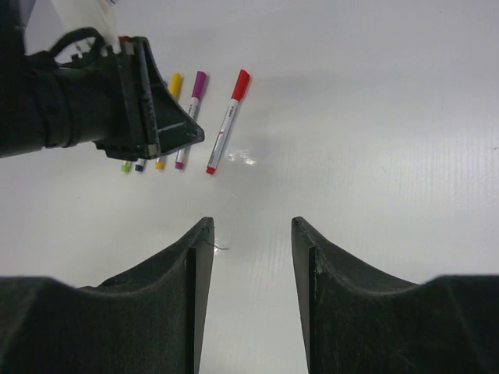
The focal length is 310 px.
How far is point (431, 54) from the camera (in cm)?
31.8
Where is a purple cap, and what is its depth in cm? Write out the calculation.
Location: (201, 75)
Edge pixels: (196, 97), (202, 72)
Apparent size = √((202 - 196)² + (97 - 72)²) = 26 px
Real size ≈ 3.6 cm
Distance = focal length · real size / apparent size = 310 · 3.6 / 26 = 42.9 cm
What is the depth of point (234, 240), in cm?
34.7
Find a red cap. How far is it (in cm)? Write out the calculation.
Location: (243, 79)
Edge pixels: (236, 100), (246, 72)
Apparent size = √((246 - 236)² + (100 - 72)²) = 30 px
Real size ≈ 3.8 cm
Distance = focal length · real size / apparent size = 310 · 3.8 / 30 = 39.3 cm
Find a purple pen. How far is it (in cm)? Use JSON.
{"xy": [181, 160], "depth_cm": 39.3}
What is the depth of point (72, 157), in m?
0.485
